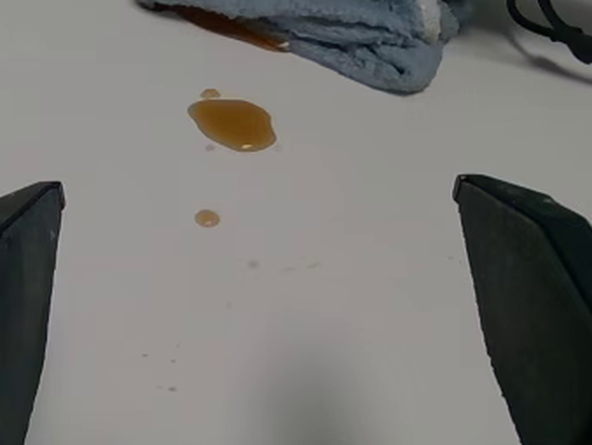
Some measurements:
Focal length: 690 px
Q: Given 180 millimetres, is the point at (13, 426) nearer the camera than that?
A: yep
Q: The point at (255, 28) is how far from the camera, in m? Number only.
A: 0.325
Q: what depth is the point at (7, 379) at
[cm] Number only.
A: 9.3
